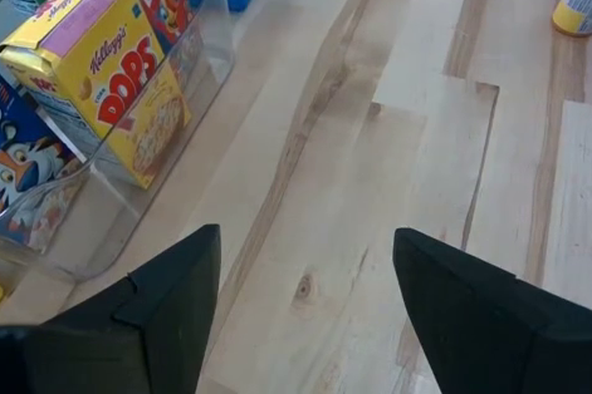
Prompt: Suppose a hand presses on the camera-view left side of the yellow-capped bottle at (585, 16) and shoves it sideways; will the yellow-capped bottle at (585, 16) go away from the gripper or toward the gripper?
Response: away from the gripper

Prompt: Moving the yellow box at (82, 54) away from the photo's centre by pushing: which side is the pusher on, left or right?
Response: right

